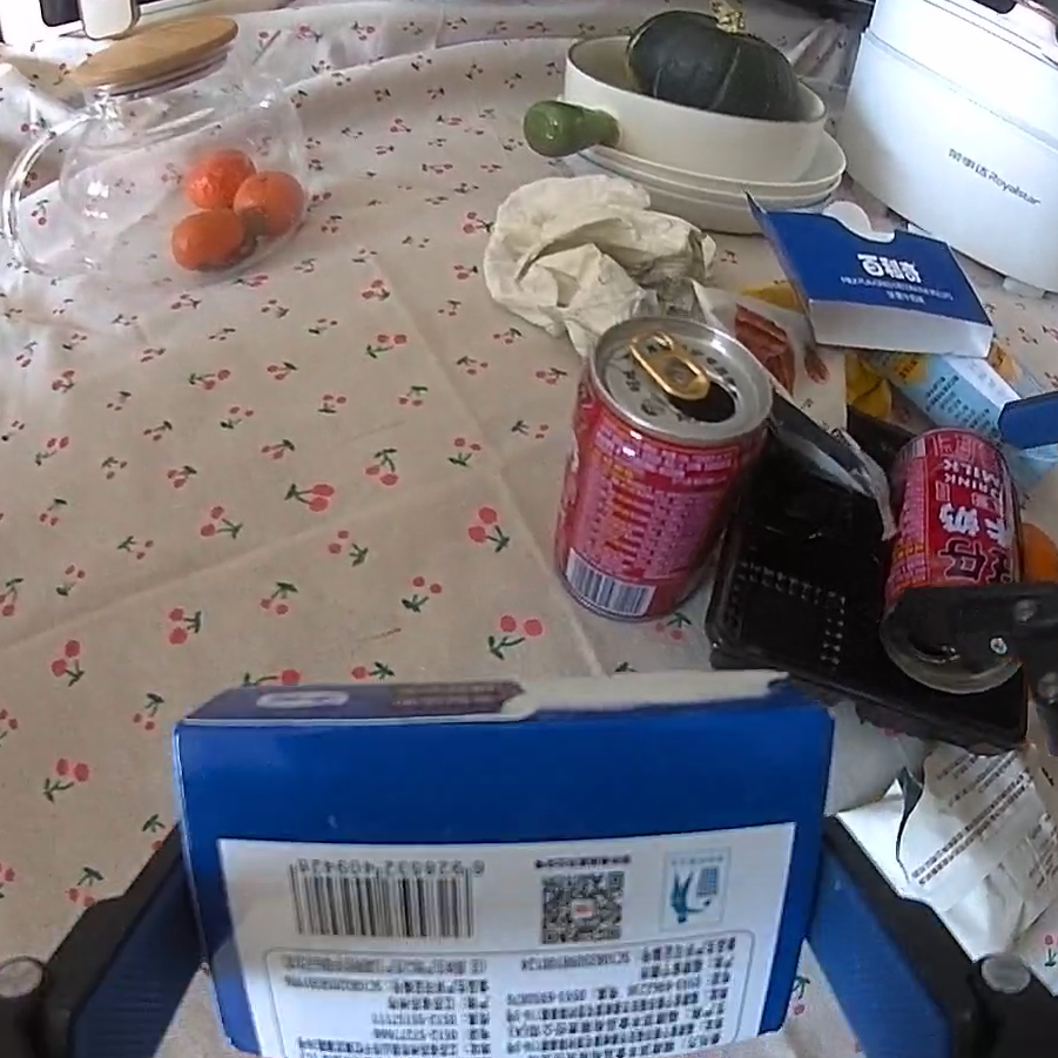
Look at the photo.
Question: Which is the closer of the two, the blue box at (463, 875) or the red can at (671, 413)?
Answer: blue box

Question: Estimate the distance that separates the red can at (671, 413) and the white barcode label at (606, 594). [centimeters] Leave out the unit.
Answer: 7.0

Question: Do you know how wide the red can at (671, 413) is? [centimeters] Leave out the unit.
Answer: 4.3

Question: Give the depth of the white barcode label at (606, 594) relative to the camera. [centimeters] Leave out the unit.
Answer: 22.3

